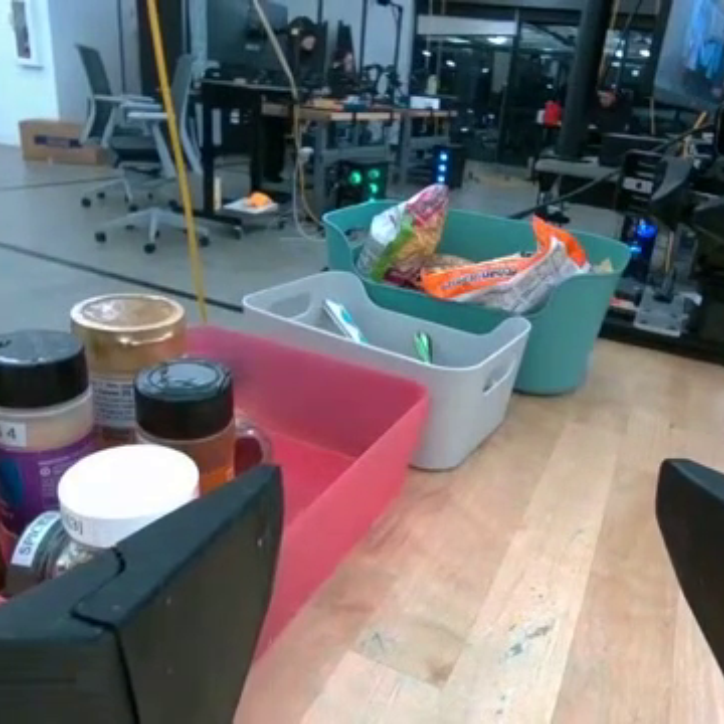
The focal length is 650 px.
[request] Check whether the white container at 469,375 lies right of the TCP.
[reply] Yep
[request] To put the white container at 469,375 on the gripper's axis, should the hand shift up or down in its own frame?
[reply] Move the gripper down.
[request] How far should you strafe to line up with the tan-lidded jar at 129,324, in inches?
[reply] 6.0 in to the left, approximately.
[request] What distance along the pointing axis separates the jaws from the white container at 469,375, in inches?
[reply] Roughly 11.2 in ahead of the tips.
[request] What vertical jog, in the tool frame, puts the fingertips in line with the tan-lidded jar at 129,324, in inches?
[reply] Go 1.5 in down.
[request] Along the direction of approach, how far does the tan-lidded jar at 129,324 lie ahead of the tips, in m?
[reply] 0.224 m ahead.
